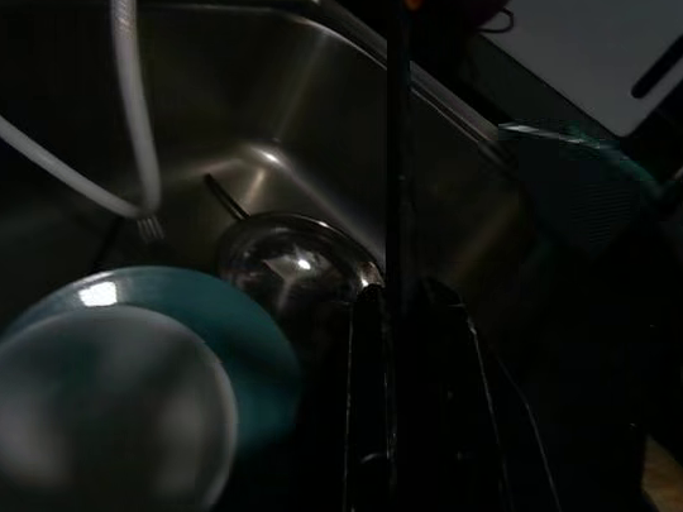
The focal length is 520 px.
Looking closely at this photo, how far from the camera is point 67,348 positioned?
314 millimetres

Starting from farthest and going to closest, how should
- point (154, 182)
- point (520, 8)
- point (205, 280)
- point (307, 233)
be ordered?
1. point (520, 8)
2. point (307, 233)
3. point (205, 280)
4. point (154, 182)

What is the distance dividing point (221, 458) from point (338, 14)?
0.447 m

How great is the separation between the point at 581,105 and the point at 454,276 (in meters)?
0.249

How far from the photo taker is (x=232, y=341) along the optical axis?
37.7cm

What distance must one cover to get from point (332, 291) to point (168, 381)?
0.191 m

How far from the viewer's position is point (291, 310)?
0.470 m

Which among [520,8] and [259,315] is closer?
[259,315]

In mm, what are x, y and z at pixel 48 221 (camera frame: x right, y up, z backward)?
(-241, 28, -431)

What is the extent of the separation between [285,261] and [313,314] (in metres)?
0.056

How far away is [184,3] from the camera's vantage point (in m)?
0.431

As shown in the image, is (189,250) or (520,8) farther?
(520,8)

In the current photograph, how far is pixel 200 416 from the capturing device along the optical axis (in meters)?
0.321

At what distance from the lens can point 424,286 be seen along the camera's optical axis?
96mm

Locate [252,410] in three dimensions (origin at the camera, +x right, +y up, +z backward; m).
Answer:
(-0.059, -0.102, -0.348)

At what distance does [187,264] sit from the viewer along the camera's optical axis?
48.6 cm

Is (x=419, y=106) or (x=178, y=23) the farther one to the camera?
(x=419, y=106)

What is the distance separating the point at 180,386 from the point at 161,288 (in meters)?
0.079

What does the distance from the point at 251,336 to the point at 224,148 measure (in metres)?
0.273

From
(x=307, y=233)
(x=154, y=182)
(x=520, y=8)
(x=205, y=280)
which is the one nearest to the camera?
(x=154, y=182)

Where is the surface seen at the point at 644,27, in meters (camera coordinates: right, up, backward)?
(0.309, 0.233, -0.504)

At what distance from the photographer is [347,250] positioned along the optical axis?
50.0 cm

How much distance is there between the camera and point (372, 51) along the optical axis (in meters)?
0.537
